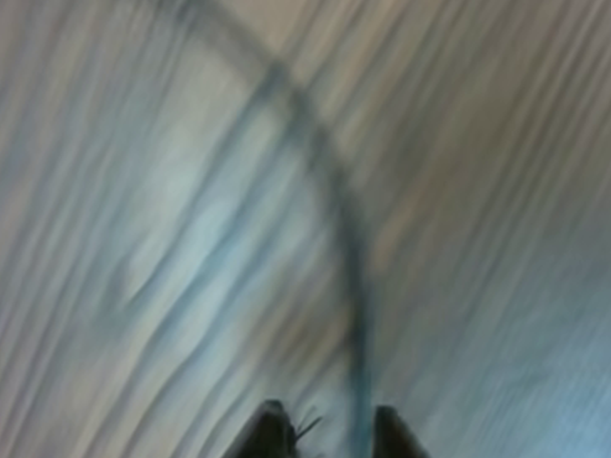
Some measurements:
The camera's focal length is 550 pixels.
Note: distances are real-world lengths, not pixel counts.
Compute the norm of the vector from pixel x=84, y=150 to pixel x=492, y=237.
Roughly 11.8 cm.
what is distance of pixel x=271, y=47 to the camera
Roughly 15.1 cm from the viewpoint.
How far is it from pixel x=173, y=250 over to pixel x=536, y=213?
It comes to 10.3 cm.
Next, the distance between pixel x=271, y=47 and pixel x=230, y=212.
Just about 4.7 cm.
